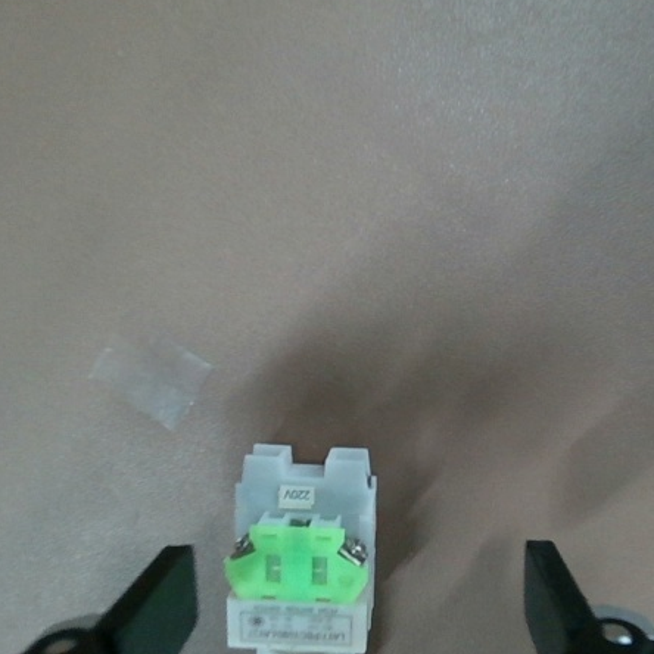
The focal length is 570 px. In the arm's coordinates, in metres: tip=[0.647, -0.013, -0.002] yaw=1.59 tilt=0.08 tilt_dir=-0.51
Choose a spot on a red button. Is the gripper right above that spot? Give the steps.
Red button: pixel (304, 560)
Spot straight below the gripper: (363, 556)
Gap right in the image ≈ -0.013 m
Gap up in the image ≈ 0.009 m
Image right, in the arm's axes = (cos(yaw), sin(yaw)) = (cos(1.59), sin(1.59)) = (-0.019, 1.000)
Image up, in the arm's axes = (-sin(yaw), cos(yaw)) = (-1.000, -0.019)
Move = gap right × image right + gap up × image up = -0.013 × (-0.019, 1.000) + 0.009 × (-1.000, -0.019) = (-0.009, -0.013) m
Target = tip + move = (0.647, -0.013) + (-0.009, -0.013) = (0.638, -0.026) m
Length of the move = √((-0.009)² + (-0.013)²) = 0.016 m
Lined up (within 0.02 m)? 0.016 < 0.02, so yes
